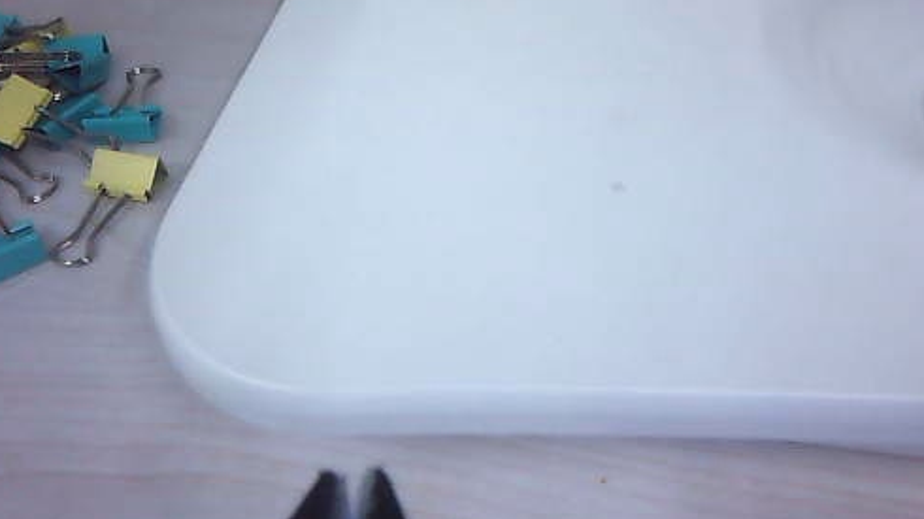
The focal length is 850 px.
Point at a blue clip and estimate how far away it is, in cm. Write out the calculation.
Pixel: (80, 76)
Opposite edges: (51, 68), (110, 58)
Span in the image = sqrt((110 - 51)**2 + (68 - 58)**2) = 60 px
Physical span ~ 2.6 cm
Distance from the camera = focal length * physical span / span in the image = 850 * 2.6 / 60 = 36.8 cm
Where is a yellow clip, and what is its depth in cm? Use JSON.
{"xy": [14, 112], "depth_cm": 33.0}
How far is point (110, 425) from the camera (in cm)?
24.8
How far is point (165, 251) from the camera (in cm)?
22.1
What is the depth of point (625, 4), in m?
0.30
